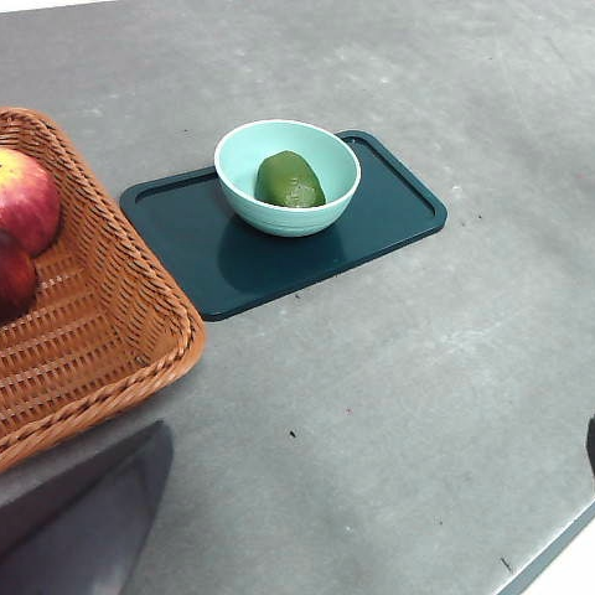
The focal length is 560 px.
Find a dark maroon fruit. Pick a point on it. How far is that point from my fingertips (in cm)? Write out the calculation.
Where the fingertips would meet: at (387, 433), depth ≈ 12.3 cm
Dark maroon fruit: at (1, 277), depth ≈ 35.6 cm
Forward = object depth − fingertip depth = 35.6 − 12.3 = 23.3 cm
Right of the fingertips ≈ -24.1 cm
Down from the fingertips ≈ -4.3 cm
Distance = √(forward² + right² + down²) = √(23.3² + (-24.1)² + (-4.3)²) = 33.8 cm
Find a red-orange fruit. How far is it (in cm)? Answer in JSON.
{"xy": [14, 200], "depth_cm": 38.1}
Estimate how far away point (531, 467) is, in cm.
39.8
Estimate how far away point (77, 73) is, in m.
0.603
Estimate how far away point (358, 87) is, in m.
0.690
